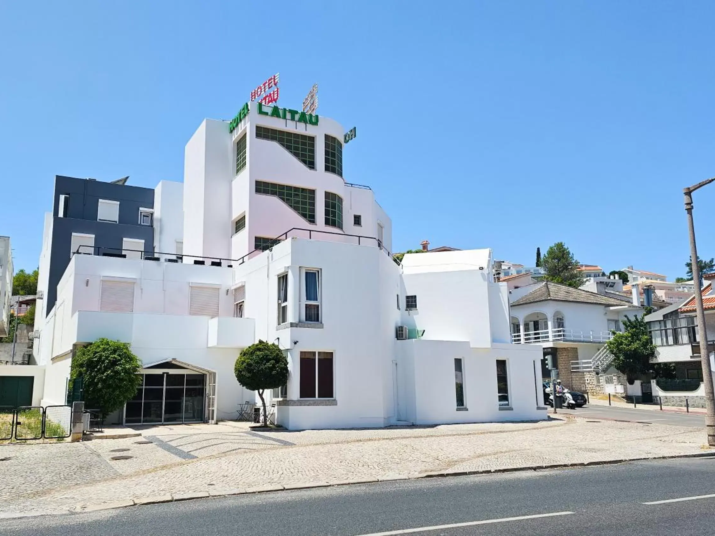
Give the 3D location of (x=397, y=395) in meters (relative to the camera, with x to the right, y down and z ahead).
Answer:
(1.57, 5.12, 24.91)

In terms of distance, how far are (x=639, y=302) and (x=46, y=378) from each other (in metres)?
47.4

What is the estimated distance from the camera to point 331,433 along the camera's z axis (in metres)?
20.7

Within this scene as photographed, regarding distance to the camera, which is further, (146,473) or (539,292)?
(539,292)

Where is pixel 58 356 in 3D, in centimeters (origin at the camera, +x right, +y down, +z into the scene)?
(-1368, 405, 2745)

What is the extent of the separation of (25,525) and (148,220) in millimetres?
38916

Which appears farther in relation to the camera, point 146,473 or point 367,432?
point 367,432

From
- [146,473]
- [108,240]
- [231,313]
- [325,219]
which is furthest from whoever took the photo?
[108,240]

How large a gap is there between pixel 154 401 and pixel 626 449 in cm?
1645

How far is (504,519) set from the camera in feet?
27.5

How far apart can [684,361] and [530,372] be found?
18738 mm

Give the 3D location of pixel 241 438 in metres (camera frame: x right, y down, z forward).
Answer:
(-3.50, 5.12, 18.34)

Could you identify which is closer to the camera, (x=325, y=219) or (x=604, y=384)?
(x=325, y=219)

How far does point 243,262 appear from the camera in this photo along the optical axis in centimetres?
2891

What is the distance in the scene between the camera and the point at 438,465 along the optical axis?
45.5ft

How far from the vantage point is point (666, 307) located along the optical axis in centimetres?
4588

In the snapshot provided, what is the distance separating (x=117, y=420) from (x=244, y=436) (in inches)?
264

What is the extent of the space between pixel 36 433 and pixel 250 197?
1612 centimetres

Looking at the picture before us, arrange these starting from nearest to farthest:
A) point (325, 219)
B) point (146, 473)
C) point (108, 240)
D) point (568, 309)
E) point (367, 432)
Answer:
1. point (146, 473)
2. point (367, 432)
3. point (325, 219)
4. point (108, 240)
5. point (568, 309)

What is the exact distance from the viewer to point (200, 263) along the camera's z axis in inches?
1258

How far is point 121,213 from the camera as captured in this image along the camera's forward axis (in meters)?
43.6

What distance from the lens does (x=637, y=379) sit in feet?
143

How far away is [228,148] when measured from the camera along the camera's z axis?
3390cm
